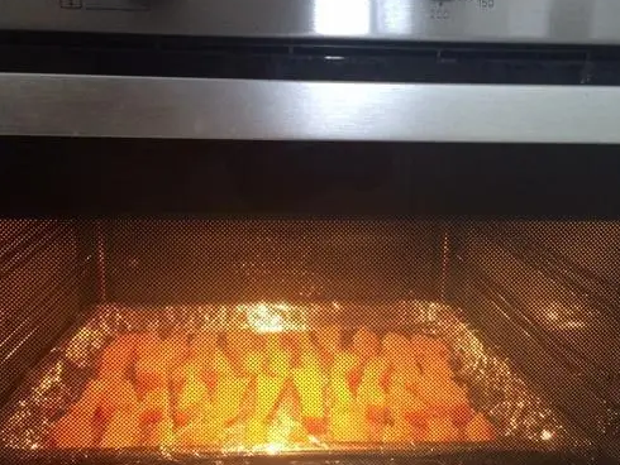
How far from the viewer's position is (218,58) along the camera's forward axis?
1.66 feet

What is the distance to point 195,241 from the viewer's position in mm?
535

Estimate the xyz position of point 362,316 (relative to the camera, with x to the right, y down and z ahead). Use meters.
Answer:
(0.04, 0.07, 0.60)

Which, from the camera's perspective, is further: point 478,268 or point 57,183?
point 478,268

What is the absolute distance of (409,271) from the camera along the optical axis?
567mm

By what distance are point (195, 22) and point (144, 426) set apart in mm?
349

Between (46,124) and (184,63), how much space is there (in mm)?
103

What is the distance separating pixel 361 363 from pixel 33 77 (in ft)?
1.18

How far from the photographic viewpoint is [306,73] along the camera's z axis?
51 cm

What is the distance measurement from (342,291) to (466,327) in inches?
6.4

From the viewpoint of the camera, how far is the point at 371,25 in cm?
50

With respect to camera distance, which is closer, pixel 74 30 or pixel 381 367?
pixel 74 30

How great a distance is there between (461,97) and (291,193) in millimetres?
132

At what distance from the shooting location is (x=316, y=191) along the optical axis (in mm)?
506

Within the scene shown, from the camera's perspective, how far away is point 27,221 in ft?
1.69

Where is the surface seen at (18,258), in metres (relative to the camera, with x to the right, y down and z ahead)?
(-0.22, 0.02, 0.54)

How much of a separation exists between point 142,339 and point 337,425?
7.5 inches

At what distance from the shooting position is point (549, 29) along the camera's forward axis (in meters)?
0.51

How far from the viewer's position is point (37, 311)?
1.89ft

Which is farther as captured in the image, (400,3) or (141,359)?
(141,359)

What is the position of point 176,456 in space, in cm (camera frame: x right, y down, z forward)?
(-11, 19, 61)
